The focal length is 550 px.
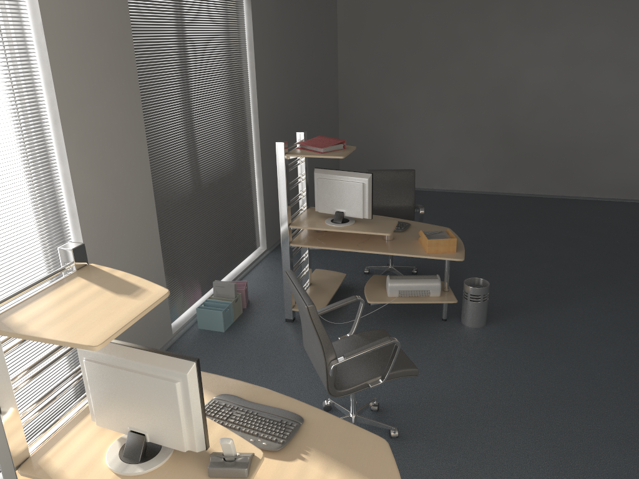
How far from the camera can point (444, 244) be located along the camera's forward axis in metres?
4.24

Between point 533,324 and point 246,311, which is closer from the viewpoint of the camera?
point 533,324

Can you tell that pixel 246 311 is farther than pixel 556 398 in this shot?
Yes

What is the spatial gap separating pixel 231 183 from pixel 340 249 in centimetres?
164

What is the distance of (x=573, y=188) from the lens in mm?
8036

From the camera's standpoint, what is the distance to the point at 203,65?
4.80 metres

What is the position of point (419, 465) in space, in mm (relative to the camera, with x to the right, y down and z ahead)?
(571, 1297, 3173)

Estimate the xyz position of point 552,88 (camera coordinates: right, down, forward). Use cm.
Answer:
(323, -210, 768)

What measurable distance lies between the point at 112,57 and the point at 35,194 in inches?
41.7

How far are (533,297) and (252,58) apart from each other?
361 cm

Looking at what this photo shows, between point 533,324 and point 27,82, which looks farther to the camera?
point 533,324

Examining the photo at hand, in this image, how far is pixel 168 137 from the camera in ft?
14.4

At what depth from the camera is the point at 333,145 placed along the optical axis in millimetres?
4350

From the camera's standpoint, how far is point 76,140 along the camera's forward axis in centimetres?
334

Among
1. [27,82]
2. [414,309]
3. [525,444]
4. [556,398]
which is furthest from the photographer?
[414,309]

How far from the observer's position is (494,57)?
306 inches

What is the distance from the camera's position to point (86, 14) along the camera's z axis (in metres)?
3.33

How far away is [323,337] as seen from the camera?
2.89m

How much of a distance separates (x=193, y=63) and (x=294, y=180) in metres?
1.30

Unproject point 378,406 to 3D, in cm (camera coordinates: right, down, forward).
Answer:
(39, 110, 362)

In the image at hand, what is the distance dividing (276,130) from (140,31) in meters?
2.53

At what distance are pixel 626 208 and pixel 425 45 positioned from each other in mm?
3607

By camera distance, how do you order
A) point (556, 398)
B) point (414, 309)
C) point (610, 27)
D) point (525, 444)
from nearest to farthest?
point (525, 444), point (556, 398), point (414, 309), point (610, 27)
